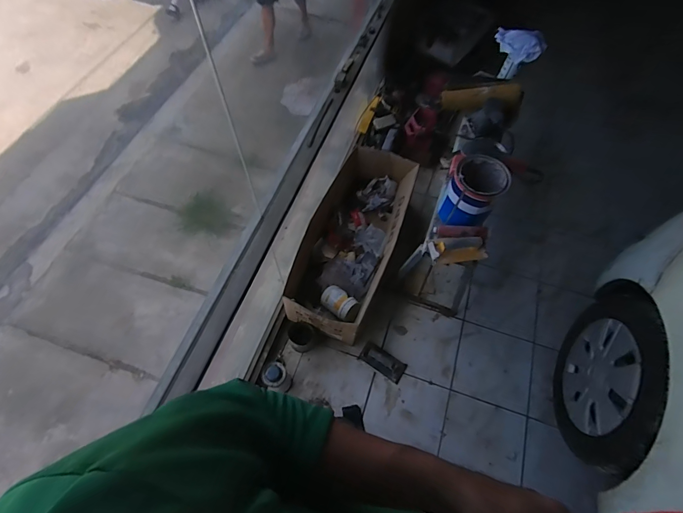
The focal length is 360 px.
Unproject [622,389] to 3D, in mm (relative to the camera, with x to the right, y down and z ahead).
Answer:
(822, 389, 1051)

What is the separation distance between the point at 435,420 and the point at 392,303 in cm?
47.7

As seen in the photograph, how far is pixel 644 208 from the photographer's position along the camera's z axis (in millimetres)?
1699

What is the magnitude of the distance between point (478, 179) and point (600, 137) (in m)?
1.32

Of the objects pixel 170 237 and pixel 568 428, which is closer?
pixel 568 428

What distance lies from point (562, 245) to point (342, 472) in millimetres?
1891

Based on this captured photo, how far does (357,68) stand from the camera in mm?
1416

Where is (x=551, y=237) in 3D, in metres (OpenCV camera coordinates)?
(1.087, -0.096, 1.858)

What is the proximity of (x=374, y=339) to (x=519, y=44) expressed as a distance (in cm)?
130.9

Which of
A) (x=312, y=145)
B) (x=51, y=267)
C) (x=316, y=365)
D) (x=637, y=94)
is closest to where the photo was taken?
(x=312, y=145)

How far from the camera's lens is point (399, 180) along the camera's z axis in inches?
67.52

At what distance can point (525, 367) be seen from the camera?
1466 millimetres

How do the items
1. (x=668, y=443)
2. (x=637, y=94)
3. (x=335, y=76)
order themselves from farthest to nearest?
(x=637, y=94)
(x=335, y=76)
(x=668, y=443)

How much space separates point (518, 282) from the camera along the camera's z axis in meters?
1.67

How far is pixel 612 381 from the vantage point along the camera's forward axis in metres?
1.11

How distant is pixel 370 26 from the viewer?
1.51 metres

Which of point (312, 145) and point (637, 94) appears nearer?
point (312, 145)

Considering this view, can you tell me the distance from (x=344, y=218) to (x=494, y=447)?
1092mm

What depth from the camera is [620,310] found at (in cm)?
119.2

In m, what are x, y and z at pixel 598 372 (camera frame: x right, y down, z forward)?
(0.844, 0.380, 1.182)

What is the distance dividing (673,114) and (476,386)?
1.65 m

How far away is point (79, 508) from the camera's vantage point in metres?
0.13
